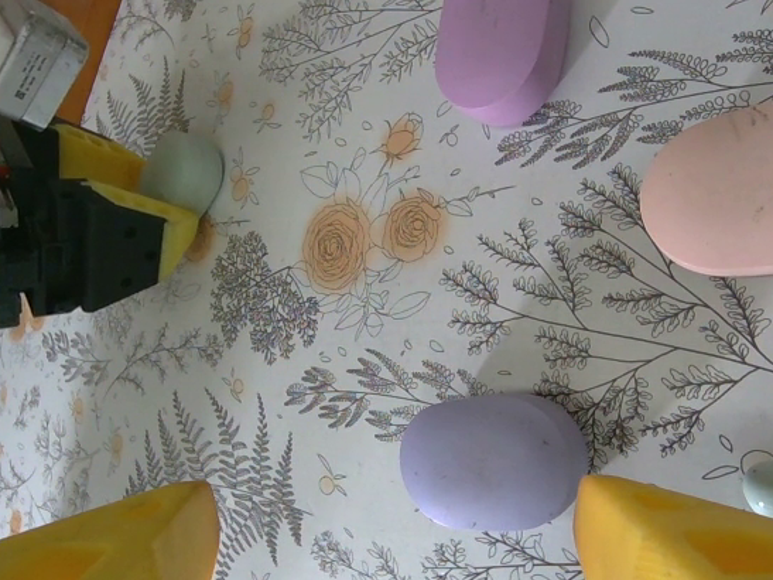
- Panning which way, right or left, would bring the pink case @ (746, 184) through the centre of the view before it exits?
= right
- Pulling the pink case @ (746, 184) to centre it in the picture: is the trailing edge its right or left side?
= right
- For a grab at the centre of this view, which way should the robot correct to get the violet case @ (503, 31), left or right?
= right
